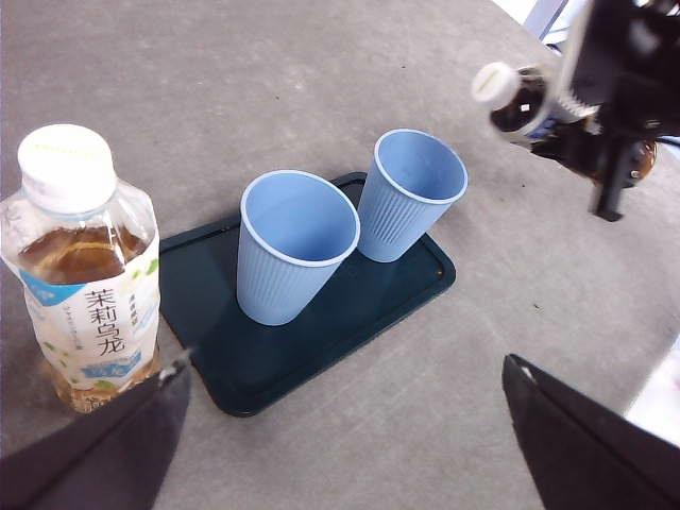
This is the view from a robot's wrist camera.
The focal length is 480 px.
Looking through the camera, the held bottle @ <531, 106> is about 15.0 inches away.
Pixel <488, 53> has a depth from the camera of 32.5 inches.
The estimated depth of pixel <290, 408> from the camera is 14.5 inches.
